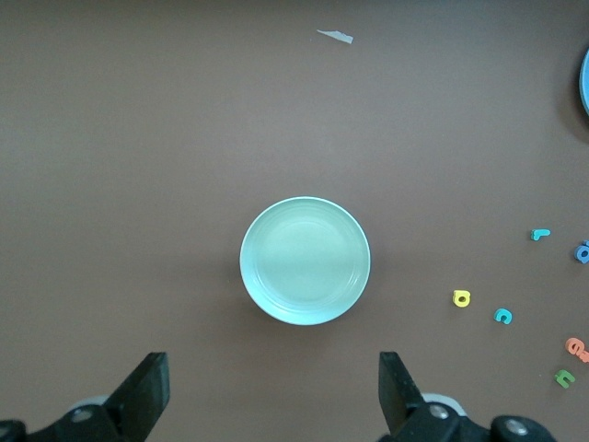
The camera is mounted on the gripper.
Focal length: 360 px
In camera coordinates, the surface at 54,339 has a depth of 58.1 cm.
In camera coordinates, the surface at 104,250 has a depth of 56.7 cm.
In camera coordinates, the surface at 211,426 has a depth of 59.4 cm.
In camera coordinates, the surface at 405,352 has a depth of 57.8 cm.
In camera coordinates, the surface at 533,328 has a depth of 57.2 cm.
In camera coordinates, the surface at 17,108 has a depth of 54.6 cm.
